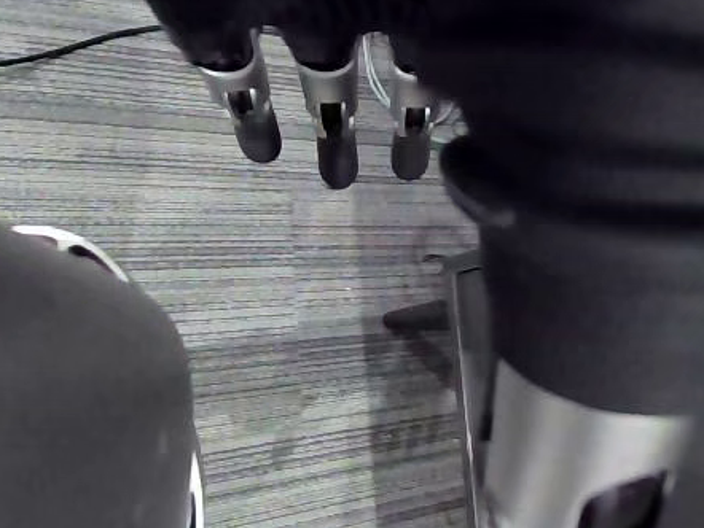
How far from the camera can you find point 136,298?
0.390 feet

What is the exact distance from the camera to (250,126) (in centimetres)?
16.4

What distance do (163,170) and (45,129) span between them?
0.115 metres

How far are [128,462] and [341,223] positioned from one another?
51.5cm

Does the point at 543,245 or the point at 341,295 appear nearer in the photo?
the point at 543,245

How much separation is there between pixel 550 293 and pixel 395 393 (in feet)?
1.879

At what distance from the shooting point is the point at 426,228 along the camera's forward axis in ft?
2.145

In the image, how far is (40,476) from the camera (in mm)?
91

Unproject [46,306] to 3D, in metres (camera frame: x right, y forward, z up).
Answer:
(-0.056, 0.095, -0.008)

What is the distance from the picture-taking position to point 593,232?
0.198ft

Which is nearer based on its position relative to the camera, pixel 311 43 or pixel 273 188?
pixel 311 43

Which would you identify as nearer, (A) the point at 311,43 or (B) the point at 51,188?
(A) the point at 311,43

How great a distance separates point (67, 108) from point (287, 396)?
1.280 feet

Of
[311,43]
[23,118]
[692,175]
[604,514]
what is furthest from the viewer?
[23,118]

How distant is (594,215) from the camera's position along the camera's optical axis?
6.0 centimetres

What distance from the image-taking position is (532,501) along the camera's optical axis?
0.088 metres

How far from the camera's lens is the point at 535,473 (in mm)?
85

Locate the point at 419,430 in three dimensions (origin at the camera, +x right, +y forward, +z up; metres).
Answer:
(0.088, 0.625, -0.213)

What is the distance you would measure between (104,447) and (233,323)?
1.539 feet

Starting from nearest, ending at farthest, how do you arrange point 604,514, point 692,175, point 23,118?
point 692,175 < point 604,514 < point 23,118

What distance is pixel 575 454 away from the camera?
0.260 feet

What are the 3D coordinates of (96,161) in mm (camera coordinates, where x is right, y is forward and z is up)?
(-268, 529, 109)
